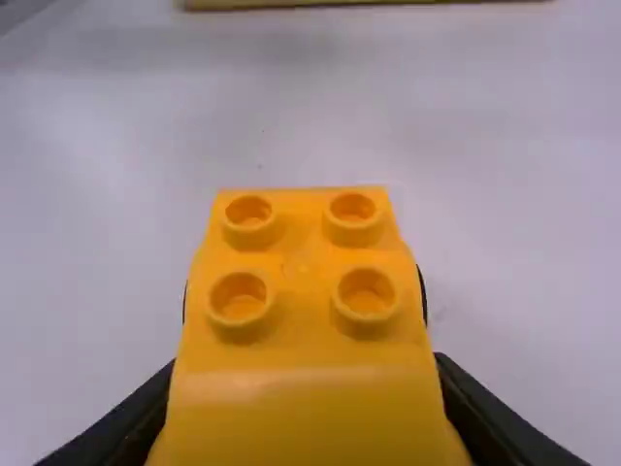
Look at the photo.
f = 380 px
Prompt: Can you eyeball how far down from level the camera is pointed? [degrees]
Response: 45

